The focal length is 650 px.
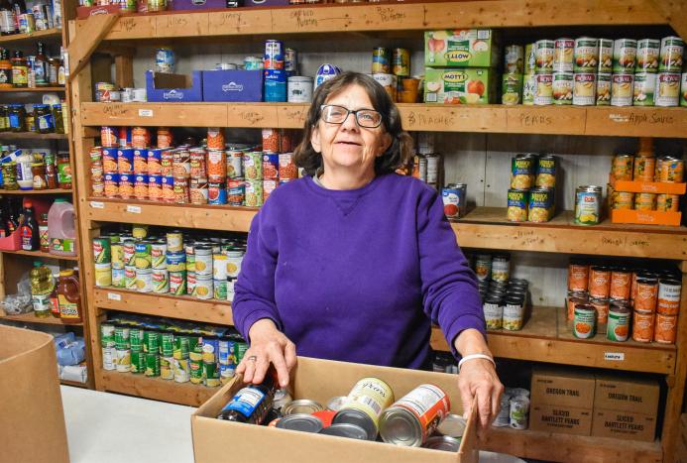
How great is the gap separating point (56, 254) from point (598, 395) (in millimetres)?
2978

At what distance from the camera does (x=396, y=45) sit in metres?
3.13

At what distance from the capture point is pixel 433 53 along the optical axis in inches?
104

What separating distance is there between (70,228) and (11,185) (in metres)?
0.42

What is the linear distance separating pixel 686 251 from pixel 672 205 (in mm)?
200

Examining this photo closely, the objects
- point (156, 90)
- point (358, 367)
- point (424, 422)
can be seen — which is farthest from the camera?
point (156, 90)

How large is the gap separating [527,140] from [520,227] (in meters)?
0.56

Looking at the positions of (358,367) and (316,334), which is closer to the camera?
(358,367)

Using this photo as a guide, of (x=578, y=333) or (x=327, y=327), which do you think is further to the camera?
(x=578, y=333)

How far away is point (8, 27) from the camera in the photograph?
380cm

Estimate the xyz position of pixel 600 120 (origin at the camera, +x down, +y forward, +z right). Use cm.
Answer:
(-43, 251, 100)

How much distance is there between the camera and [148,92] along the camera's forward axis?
3.21 m

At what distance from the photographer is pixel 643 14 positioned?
240 cm

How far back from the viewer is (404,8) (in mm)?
2664

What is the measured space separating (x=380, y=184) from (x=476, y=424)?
2.32 ft

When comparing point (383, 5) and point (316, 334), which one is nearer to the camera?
point (316, 334)

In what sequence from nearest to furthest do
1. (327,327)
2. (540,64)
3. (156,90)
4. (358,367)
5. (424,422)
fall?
(424,422), (358,367), (327,327), (540,64), (156,90)

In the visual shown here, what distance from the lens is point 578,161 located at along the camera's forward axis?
301 centimetres

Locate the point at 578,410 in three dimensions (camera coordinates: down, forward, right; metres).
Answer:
(0.79, 2.84, 1.03)

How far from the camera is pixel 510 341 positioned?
9.23 feet

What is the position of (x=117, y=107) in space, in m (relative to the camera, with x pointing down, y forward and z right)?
(-0.63, 3.26, -1.14)

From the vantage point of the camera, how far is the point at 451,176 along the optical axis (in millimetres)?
3203

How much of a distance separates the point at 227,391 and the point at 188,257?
236 centimetres
